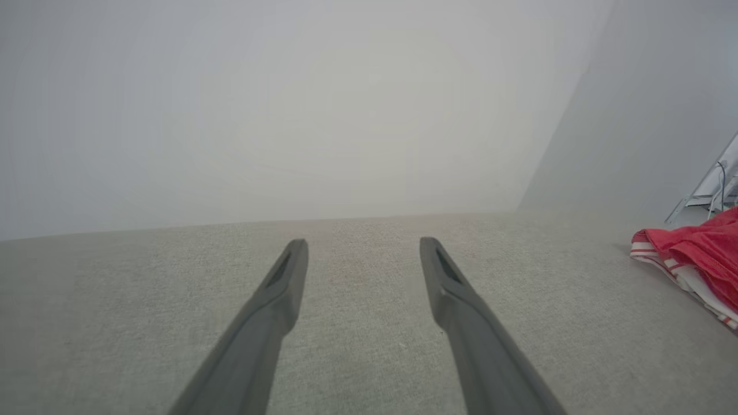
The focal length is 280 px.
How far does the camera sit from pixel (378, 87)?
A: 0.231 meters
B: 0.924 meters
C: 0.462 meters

C

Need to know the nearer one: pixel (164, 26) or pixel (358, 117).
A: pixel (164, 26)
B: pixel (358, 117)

A

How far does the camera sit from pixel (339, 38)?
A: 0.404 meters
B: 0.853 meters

A

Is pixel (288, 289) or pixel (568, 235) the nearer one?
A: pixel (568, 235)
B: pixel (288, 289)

B

